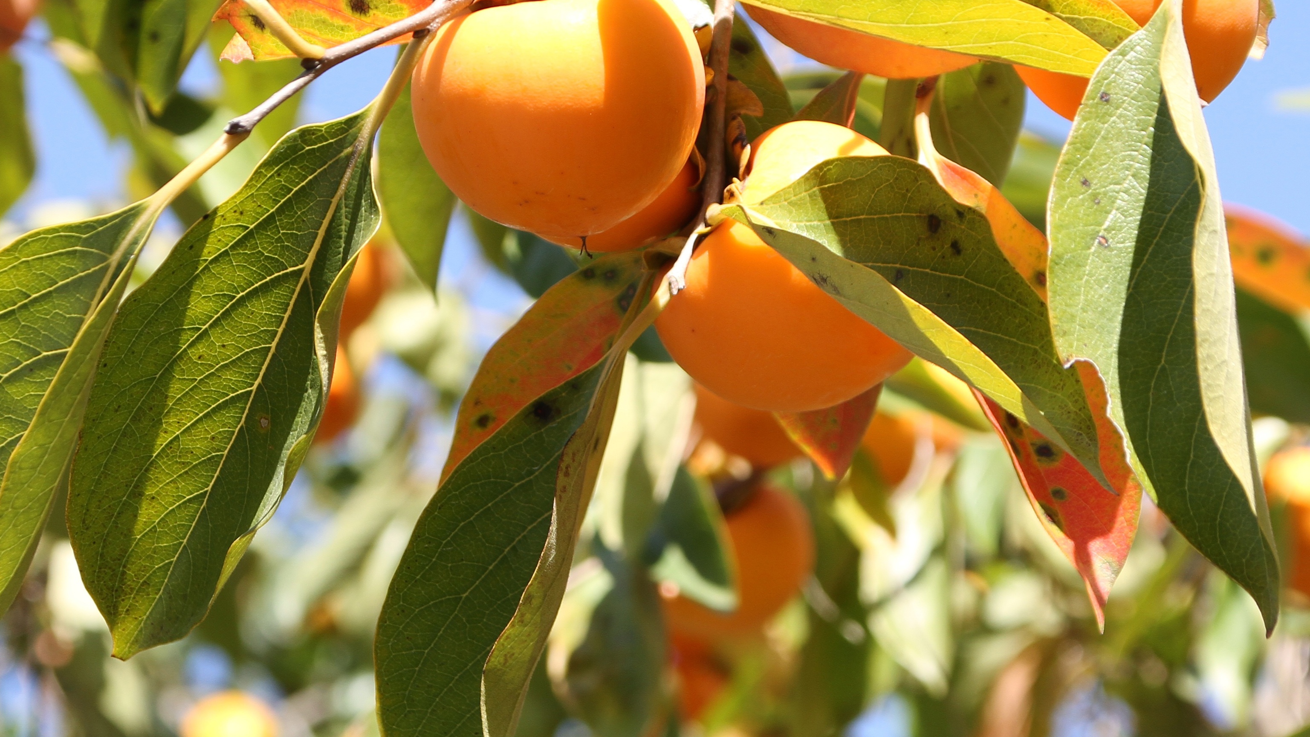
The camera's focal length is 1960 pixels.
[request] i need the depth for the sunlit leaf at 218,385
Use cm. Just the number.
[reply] 47.7
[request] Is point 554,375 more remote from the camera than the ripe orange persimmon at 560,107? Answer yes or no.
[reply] Yes
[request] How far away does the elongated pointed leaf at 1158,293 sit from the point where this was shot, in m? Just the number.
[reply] 0.426
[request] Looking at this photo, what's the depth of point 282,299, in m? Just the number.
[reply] 0.486
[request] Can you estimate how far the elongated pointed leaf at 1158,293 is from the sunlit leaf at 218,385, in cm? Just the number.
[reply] 22.4
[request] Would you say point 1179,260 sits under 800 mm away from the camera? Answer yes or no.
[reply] Yes
